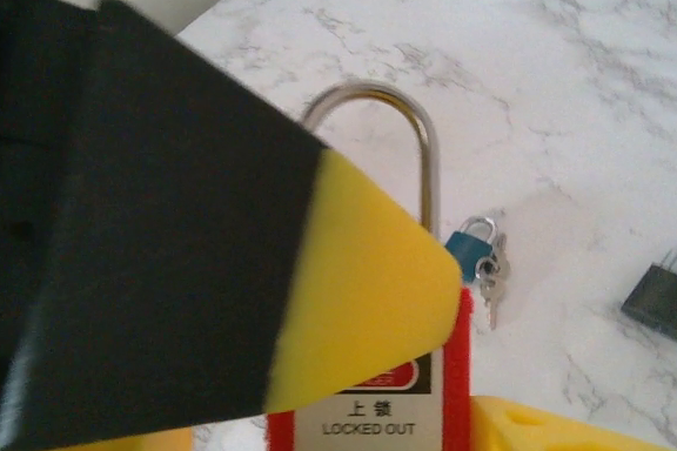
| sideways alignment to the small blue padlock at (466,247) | 0.081 metres right |
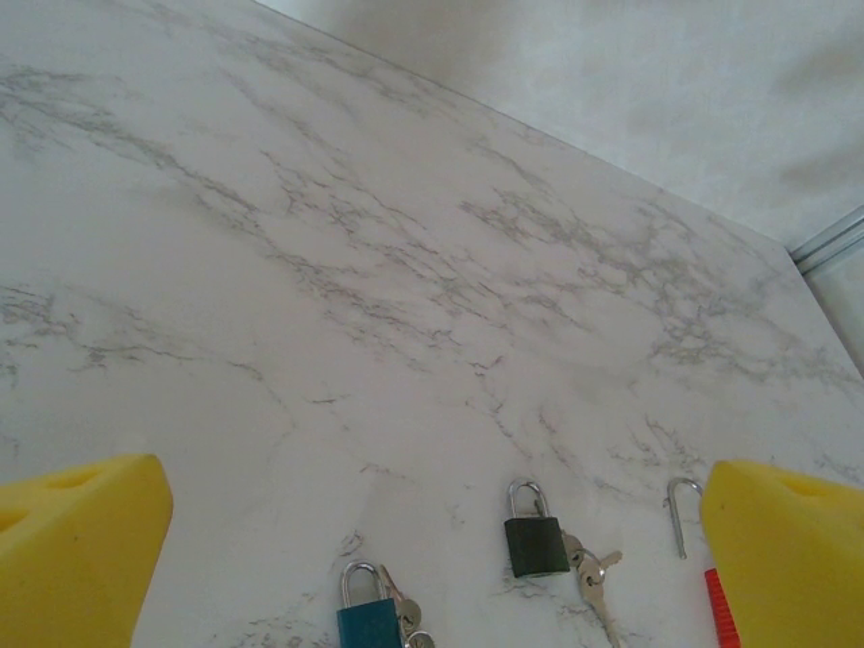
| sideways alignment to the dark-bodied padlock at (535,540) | 0.051 metres right |
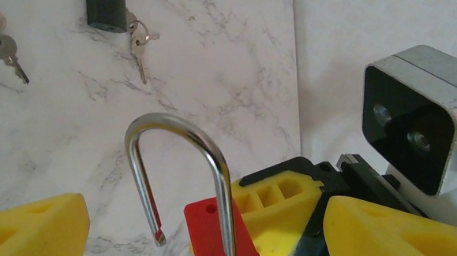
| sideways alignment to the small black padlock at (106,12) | 0.073 metres left |
